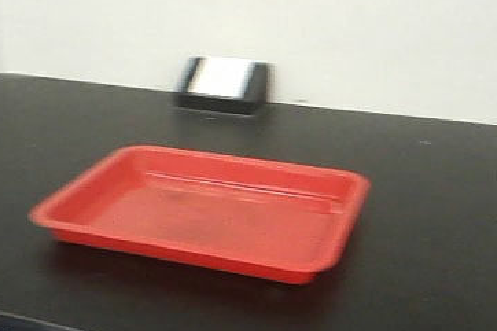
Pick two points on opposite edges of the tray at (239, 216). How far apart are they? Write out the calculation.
True size ~ 33.6 cm
Edge pixels: (55, 192), (349, 231)
Apparent size = sqrt((349 - 55)**2 + (231 - 192)**2) = 297 px
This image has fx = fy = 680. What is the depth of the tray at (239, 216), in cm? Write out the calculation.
Depth = focal length * true size / apparent size = 680 * 33.6 / 297 = 76.9 cm
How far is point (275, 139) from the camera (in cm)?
104.4
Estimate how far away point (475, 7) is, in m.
1.035
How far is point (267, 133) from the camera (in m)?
1.069
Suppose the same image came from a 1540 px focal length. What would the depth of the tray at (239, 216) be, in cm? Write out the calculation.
Depth = focal length * true size / apparent size = 1540 * 33.6 / 297 = 174.2 cm
